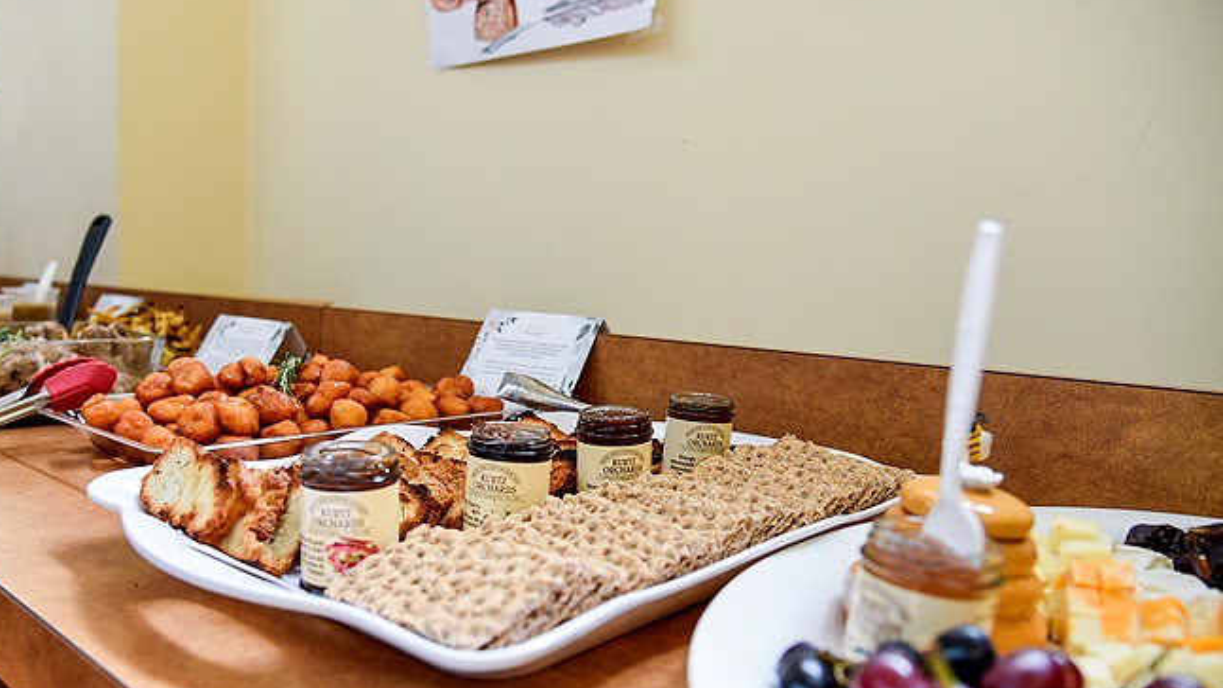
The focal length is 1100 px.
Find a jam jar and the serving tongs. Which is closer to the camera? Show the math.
Jam jar: at (915, 586), depth ≈ 39.9 cm
Serving tongs: at (8, 409), depth ≈ 84.1 cm
Comparison: 39.9 < 84.1
Closer: jam jar
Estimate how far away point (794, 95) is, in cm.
88.9
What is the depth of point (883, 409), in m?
0.766
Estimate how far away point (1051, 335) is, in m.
0.756
